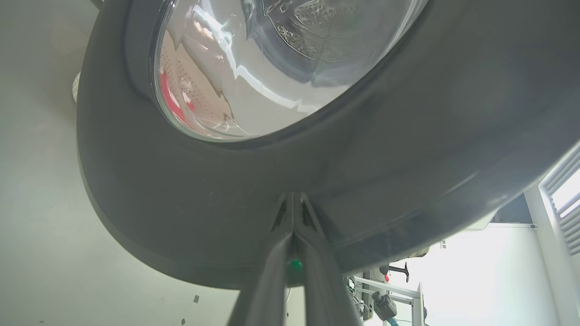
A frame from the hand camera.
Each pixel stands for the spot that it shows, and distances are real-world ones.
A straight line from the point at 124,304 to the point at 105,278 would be 3.1 inches long.
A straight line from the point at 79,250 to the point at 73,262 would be 0.9 inches long.
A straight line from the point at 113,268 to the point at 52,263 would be 4.6 inches long.
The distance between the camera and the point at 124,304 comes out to 18.3 inches.
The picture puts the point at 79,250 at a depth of 15.7 inches.
